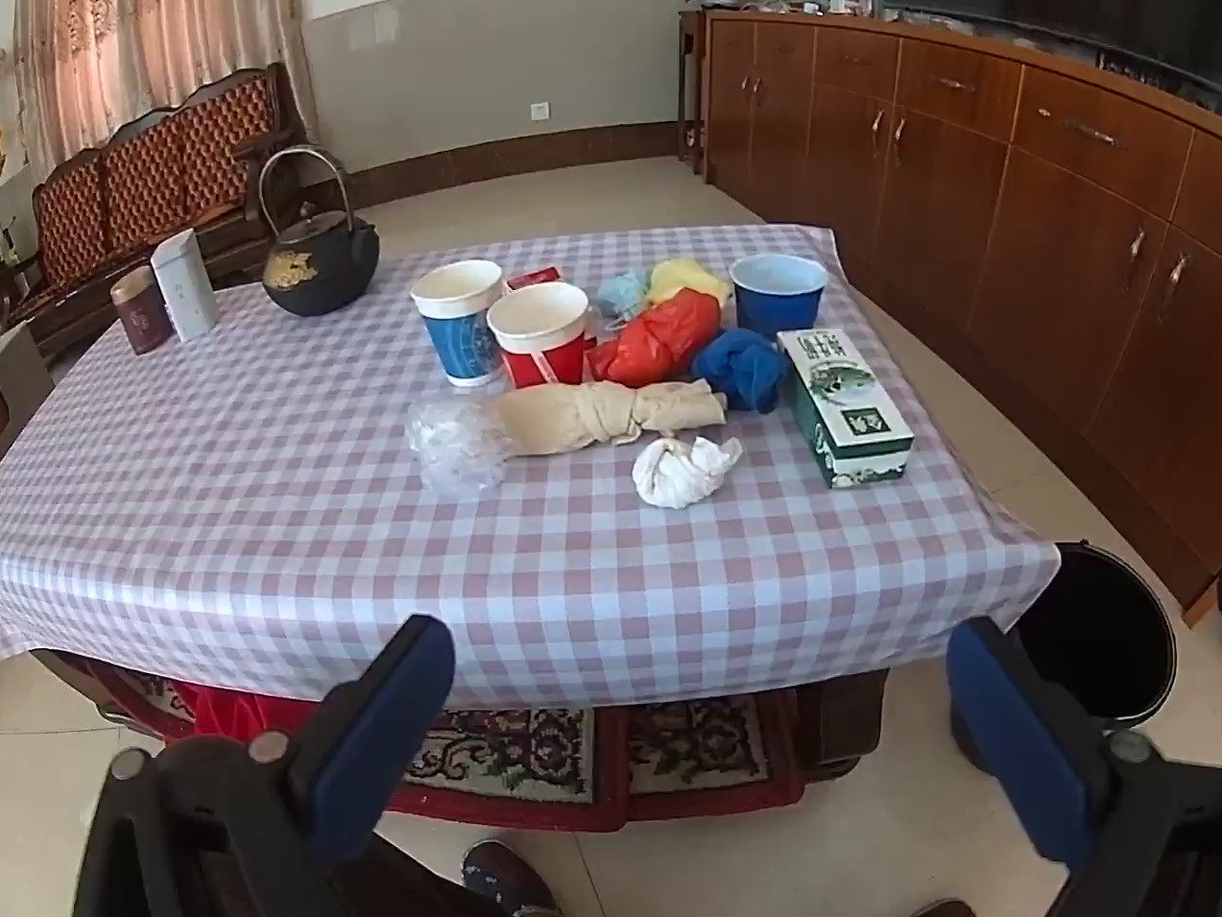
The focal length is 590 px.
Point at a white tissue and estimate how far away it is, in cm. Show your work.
Position in the image: (671, 475)
Opposite edges: (633, 472), (727, 472)
Apparent size = 727 − 633 = 94 px
Real size ≈ 5.5 cm
Distance from the camera = focal length × real size ÷ apparent size = 590 × 5.5 ÷ 94 = 34.5 cm
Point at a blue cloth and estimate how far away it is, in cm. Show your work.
Position in the image: (740, 363)
Opposite edges: (711, 343), (778, 398)
Apparent size = √((778 − 711)² + (398 − 343)²) = 87 px
Real size ≈ 5.9 cm
Distance from the camera = focal length × real size ÷ apparent size = 590 × 5.9 ÷ 87 = 40.0 cm
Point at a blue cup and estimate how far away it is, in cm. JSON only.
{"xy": [452, 298], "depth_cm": 38.6}
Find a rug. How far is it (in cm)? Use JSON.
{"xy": [586, 770], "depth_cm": 53.7}
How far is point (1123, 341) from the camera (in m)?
0.813
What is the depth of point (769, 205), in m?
1.911
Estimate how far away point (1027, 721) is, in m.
0.071
